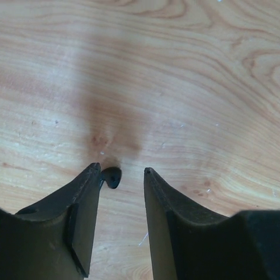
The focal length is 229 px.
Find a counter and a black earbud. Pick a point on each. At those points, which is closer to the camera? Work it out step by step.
Counter: pixel (194, 70), depth ~ 14.5 cm
Black earbud: pixel (112, 177), depth ~ 16.9 cm
Depths: 14.5 < 16.9
Closer: counter
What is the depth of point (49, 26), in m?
0.129
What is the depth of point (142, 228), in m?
0.196
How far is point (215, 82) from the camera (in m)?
0.149
